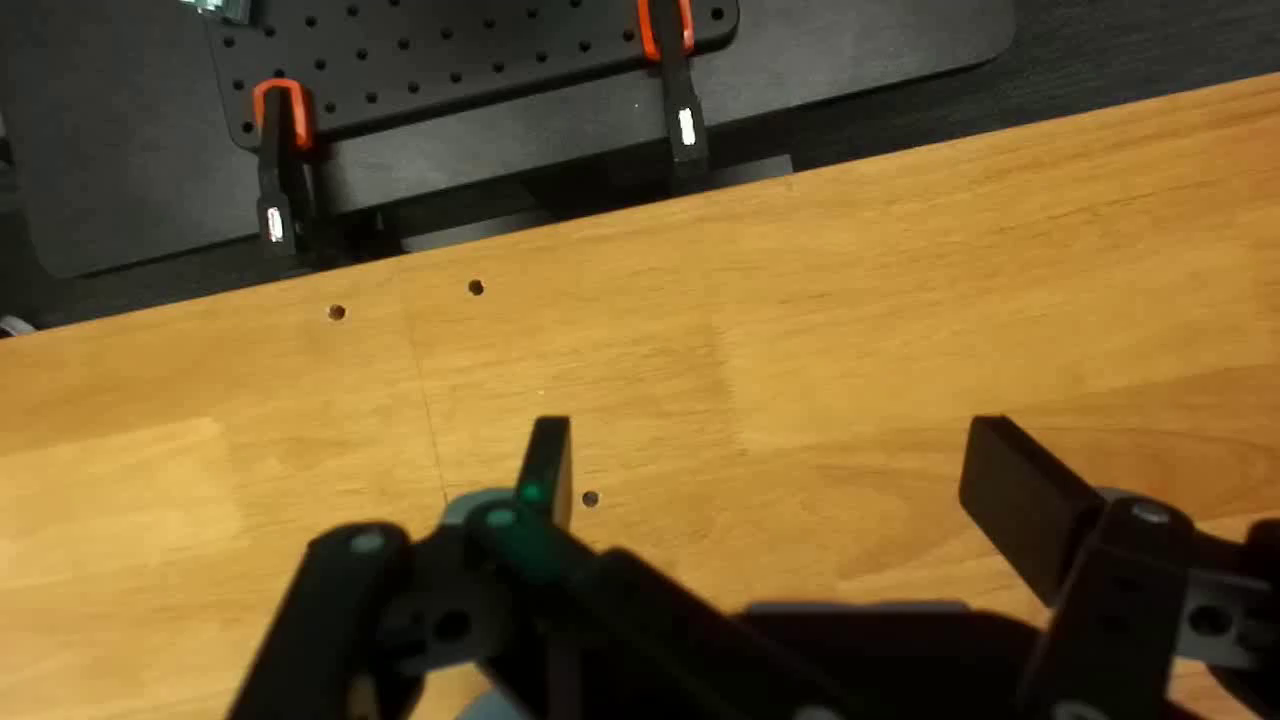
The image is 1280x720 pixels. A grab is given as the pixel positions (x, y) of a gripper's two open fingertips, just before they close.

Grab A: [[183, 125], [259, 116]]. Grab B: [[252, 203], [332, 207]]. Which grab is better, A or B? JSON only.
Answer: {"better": "B", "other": "misses"}

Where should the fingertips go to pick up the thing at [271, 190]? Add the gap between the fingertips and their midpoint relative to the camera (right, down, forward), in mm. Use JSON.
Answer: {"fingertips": [[238, 171], [334, 174]], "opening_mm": 58, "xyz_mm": [-207, -111, 427]}

